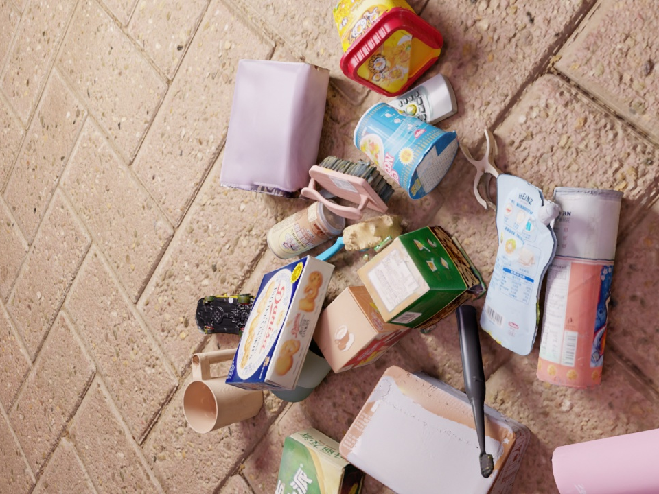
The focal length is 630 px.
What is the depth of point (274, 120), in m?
0.904
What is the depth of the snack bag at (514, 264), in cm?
72.2
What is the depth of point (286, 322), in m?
0.875
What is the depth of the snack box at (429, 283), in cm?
80.4
